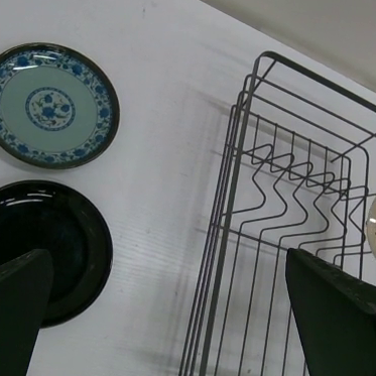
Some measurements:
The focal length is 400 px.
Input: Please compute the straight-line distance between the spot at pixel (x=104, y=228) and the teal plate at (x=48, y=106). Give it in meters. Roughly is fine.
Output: Approximately 0.15 metres
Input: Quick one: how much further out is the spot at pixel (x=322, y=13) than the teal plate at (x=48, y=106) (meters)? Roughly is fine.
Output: Approximately 0.14 metres
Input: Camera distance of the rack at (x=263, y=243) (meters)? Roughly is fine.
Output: Approximately 0.52 metres
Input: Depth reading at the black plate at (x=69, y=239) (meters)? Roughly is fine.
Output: Approximately 0.42 metres
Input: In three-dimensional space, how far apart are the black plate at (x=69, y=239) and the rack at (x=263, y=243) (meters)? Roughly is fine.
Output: Approximately 0.25 metres
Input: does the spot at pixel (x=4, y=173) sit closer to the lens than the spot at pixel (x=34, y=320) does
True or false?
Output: False
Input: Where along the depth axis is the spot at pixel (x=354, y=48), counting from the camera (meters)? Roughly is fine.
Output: Approximately 0.64 metres
